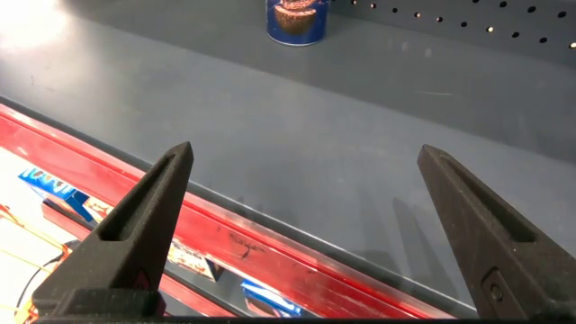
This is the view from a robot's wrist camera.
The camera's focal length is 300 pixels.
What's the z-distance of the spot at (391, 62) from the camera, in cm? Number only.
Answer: 26.5
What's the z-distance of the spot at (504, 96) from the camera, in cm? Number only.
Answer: 24.0
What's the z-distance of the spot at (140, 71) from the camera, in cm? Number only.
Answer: 26.1
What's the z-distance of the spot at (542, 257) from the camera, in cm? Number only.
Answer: 7.0
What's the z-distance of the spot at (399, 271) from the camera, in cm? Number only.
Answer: 15.0
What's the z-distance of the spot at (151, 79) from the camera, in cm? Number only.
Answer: 25.4
